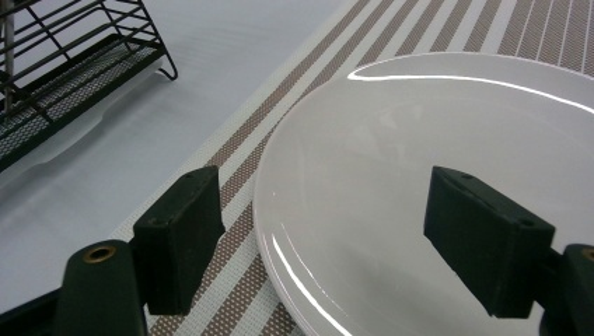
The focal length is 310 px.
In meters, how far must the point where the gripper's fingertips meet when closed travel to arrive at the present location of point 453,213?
0.04

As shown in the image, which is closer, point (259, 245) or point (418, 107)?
point (259, 245)

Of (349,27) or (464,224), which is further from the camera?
(349,27)

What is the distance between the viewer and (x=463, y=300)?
12.5 centimetres

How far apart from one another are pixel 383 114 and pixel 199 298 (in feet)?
0.50

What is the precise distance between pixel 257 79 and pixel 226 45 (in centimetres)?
7.4

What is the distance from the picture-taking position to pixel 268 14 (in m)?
0.33

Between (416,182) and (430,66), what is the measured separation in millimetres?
91

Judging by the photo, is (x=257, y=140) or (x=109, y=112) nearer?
(x=257, y=140)

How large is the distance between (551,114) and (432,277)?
0.419ft

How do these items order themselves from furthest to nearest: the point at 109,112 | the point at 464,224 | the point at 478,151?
the point at 109,112
the point at 478,151
the point at 464,224

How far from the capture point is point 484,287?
73mm

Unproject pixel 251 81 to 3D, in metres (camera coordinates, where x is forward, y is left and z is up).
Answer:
(0.251, 0.036, 0.072)

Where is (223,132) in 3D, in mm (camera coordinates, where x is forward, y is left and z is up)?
(216, 51, 26)

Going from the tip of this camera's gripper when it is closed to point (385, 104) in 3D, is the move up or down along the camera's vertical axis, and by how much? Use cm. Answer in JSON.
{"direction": "up", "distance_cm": 5.1}

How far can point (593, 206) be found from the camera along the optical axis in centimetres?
14.3

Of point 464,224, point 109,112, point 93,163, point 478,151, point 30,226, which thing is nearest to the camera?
point 464,224

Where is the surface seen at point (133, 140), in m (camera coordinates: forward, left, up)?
(0.228, 0.122, 0.021)

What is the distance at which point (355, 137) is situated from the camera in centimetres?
18.8

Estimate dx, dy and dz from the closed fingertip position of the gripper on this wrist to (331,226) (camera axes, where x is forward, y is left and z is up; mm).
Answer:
(42, -9, -21)

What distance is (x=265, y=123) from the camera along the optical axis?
0.703 ft

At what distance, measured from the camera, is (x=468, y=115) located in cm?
18.8

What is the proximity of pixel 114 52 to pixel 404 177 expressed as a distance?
27.8cm

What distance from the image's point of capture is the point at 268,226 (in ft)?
0.48

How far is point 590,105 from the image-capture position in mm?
170

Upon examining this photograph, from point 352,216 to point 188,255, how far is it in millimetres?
101

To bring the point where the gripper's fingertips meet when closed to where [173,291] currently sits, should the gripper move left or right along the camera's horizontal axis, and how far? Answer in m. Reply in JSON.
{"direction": "left", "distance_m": 0.036}
